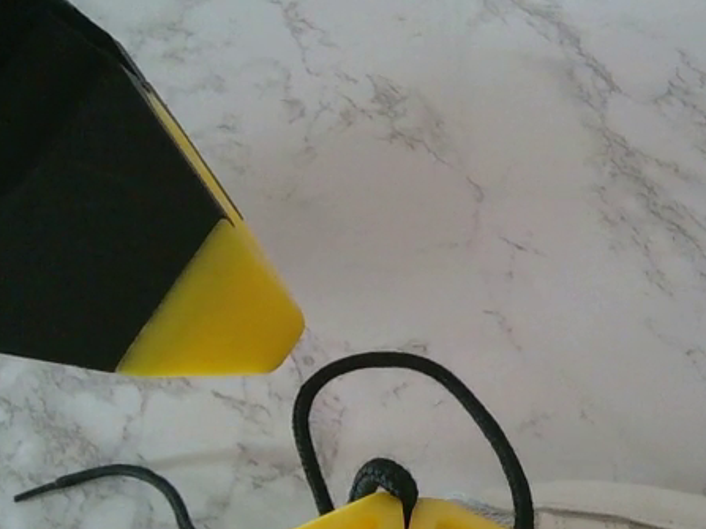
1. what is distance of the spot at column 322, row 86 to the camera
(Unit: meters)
I'd say 0.393 m.
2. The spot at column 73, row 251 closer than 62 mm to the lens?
No
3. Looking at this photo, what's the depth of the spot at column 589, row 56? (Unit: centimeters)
36.7 cm or so.
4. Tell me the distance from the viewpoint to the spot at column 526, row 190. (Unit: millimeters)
It's about 305 mm away.
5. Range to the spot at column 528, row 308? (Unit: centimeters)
That's 26.0 cm.
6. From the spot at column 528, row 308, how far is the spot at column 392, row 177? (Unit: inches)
I get 4.3 in.
